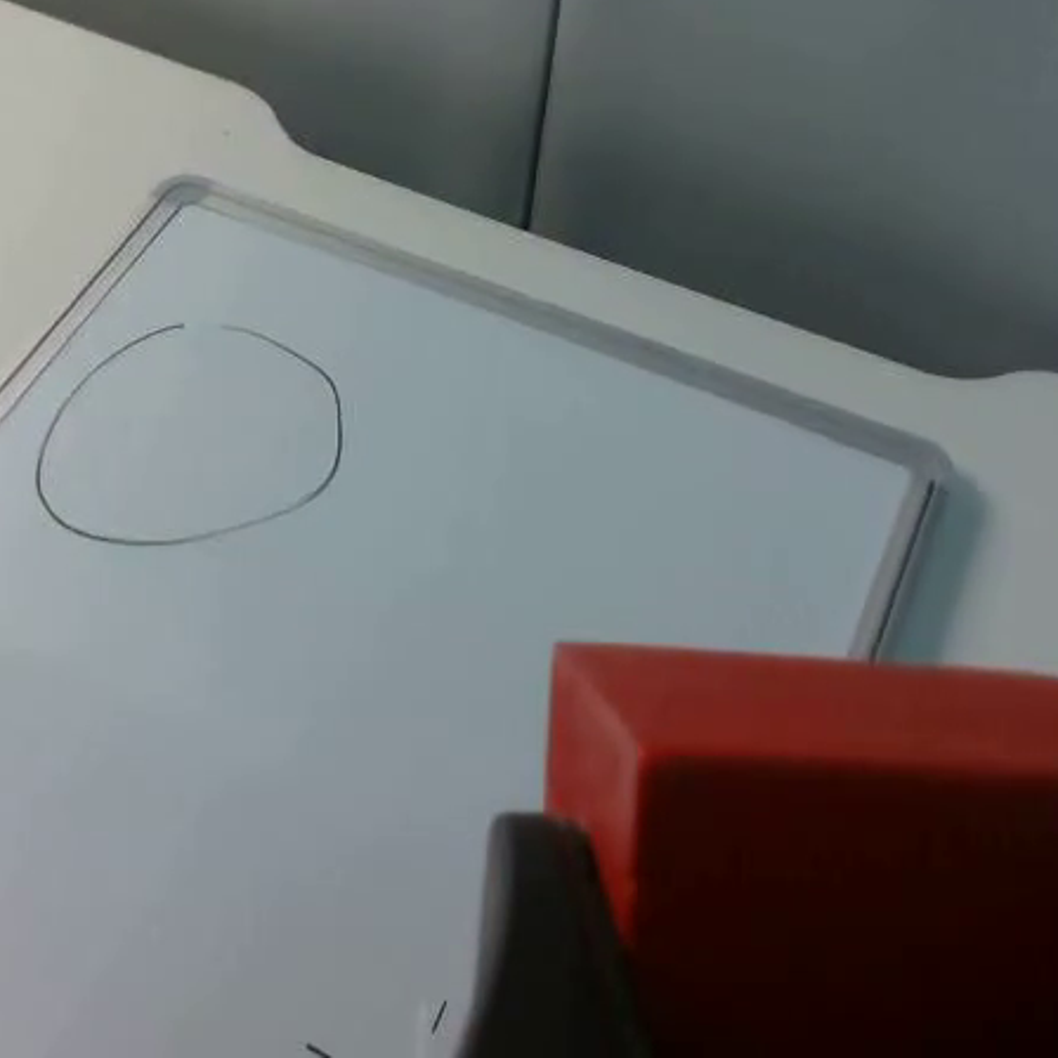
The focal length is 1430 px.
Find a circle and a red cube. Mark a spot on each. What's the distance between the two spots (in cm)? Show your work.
Circle: at (190, 435), depth ≈ 62.8 cm
Red cube: at (844, 832), depth ≈ 9.5 cm
Gap in the image plane ≈ 11.5 cm
Depth gap = 62.8 − 9.5 = 53.3 cm
Total distance = √(gap in the image plane² + depth gap²) = √(11.5² + 53.3²) = 54.5 cm
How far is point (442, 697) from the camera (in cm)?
55.4
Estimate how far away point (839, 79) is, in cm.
64.2
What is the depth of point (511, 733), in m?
0.545
